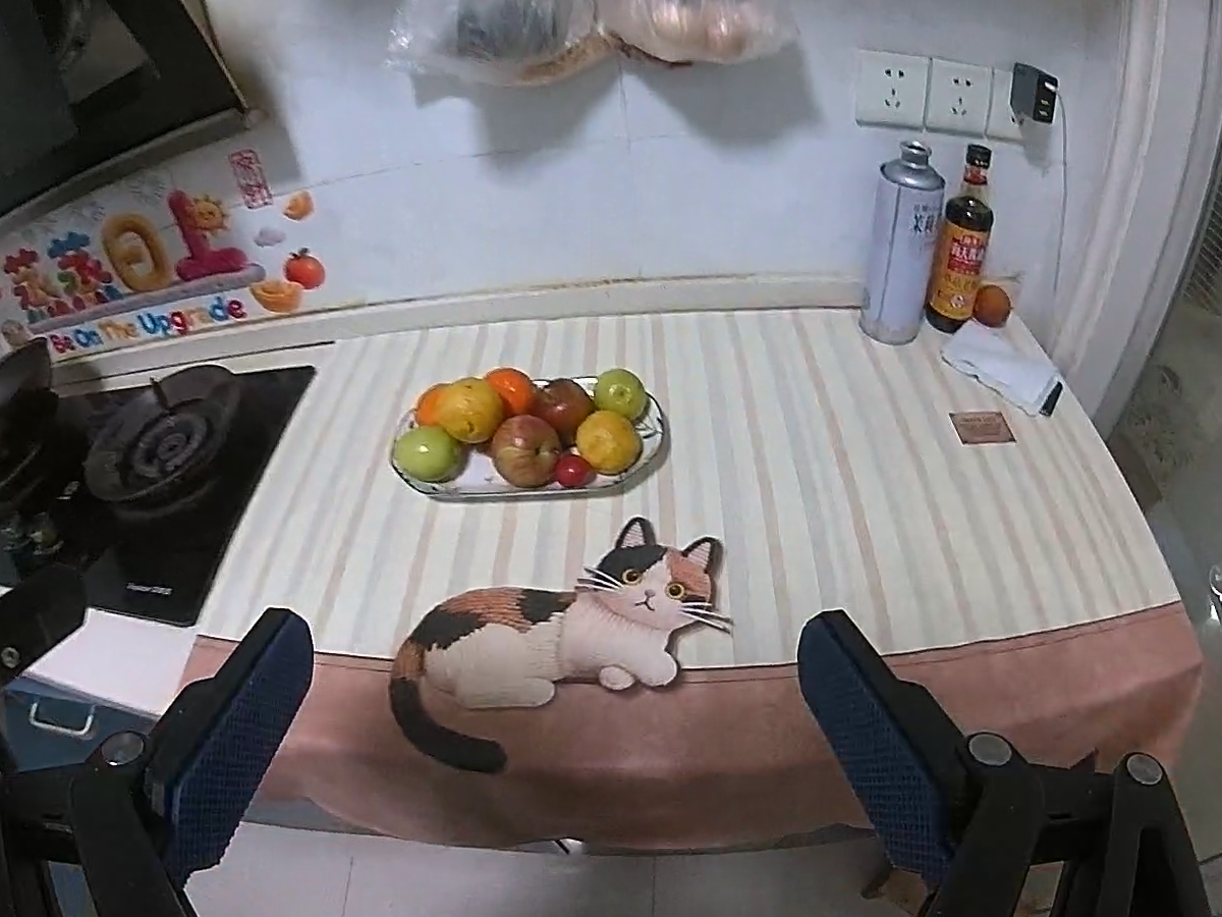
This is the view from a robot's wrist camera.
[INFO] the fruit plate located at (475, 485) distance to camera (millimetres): 613
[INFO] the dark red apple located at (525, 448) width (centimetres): 6
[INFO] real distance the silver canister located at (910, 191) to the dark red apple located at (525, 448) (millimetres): 489
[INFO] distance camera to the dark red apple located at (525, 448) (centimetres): 56
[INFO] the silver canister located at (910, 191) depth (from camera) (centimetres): 56
